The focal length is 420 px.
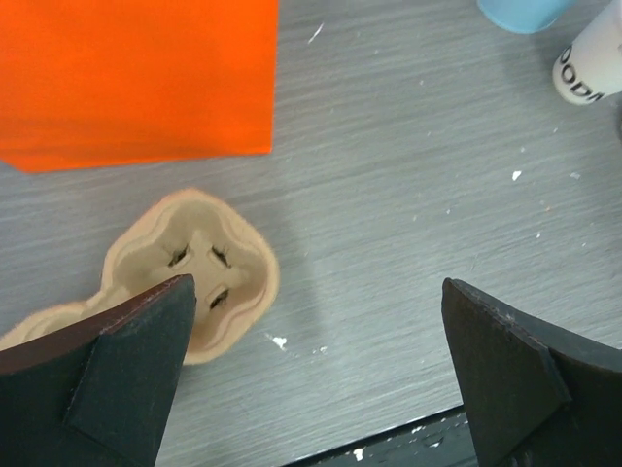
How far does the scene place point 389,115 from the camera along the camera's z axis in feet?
1.328

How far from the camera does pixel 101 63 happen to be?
0.713 ft

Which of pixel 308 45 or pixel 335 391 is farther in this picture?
pixel 308 45

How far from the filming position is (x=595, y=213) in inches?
16.25

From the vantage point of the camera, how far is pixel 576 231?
408 millimetres

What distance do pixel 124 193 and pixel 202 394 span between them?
0.185m

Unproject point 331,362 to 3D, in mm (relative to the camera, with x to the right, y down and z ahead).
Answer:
(19, 113, 368)

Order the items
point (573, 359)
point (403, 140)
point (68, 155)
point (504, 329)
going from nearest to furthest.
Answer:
point (573, 359) < point (504, 329) < point (68, 155) < point (403, 140)

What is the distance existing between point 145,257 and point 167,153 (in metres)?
0.104

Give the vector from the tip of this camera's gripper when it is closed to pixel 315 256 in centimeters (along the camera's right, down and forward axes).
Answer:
(0.2, 0.2, 23.0)

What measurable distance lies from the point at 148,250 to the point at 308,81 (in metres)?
0.220

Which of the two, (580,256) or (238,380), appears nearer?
(238,380)

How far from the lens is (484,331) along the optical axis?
10.8 centimetres

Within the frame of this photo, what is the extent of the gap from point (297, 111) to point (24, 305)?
286 millimetres

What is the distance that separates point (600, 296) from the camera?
401 millimetres

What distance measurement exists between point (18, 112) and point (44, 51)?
7.4 centimetres

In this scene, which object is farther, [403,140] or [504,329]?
[403,140]

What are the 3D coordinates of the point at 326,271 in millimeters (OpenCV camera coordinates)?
(14, 35, 378)

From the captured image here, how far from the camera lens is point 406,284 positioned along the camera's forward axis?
384 mm

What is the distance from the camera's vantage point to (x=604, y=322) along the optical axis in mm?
398

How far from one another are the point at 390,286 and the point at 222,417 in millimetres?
184

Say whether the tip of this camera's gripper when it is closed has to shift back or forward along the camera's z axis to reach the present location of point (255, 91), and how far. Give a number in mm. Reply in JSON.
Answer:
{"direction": "forward", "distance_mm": 119}

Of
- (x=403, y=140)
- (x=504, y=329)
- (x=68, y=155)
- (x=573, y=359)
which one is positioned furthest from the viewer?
(x=403, y=140)

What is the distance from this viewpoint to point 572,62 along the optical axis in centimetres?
39.7

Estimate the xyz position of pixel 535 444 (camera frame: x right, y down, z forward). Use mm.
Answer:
(46, 43, 83)

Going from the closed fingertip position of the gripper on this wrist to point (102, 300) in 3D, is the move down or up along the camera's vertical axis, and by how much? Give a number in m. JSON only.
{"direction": "down", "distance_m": 0.025}

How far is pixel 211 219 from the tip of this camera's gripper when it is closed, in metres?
0.175
